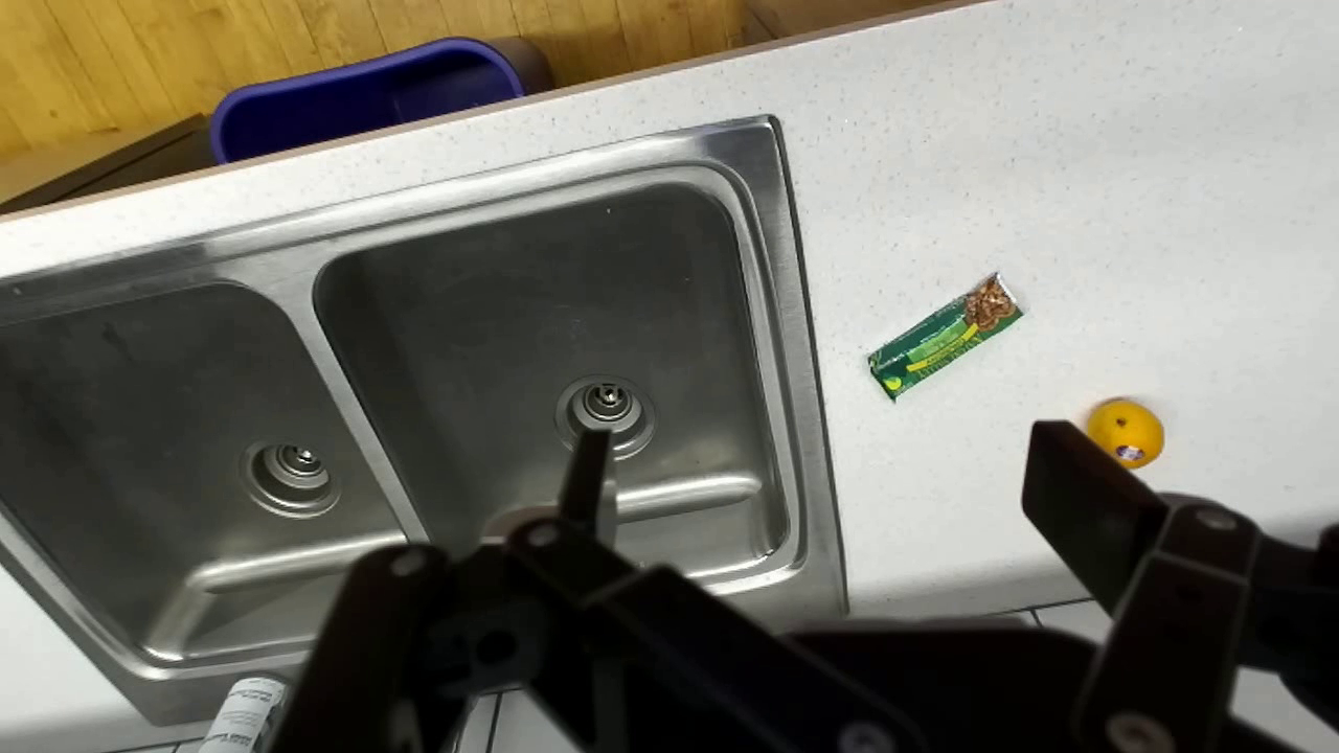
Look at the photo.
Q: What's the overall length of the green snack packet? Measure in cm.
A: approx. 13.0 cm
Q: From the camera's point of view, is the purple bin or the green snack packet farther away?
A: the purple bin
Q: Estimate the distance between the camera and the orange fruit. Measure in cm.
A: approx. 68.8 cm
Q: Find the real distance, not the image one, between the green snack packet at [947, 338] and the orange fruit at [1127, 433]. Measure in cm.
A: approx. 19.5 cm
